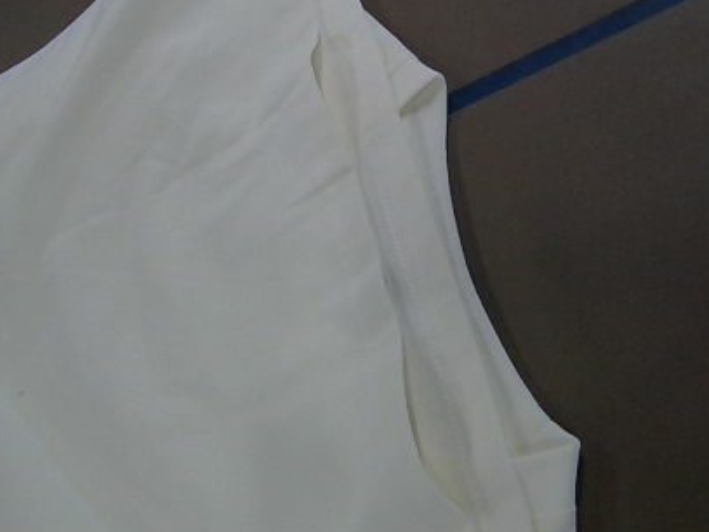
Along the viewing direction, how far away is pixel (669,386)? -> Along the camera's viewing axis, pixel (669,386) is 27.8 cm out.
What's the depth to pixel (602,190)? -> Pixel (602,190) sits 30.9 cm from the camera.
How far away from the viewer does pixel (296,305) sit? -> Pixel (296,305) has a depth from the camera of 36.3 cm.
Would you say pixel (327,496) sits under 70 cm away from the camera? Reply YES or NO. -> YES
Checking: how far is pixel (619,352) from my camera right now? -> In this image, the depth of pixel (619,352) is roughly 29.0 cm.
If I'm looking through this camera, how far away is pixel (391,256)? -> Along the camera's viewing axis, pixel (391,256) is 34.4 cm out.
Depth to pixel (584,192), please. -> Pixel (584,192) lies at roughly 31.2 cm from the camera.
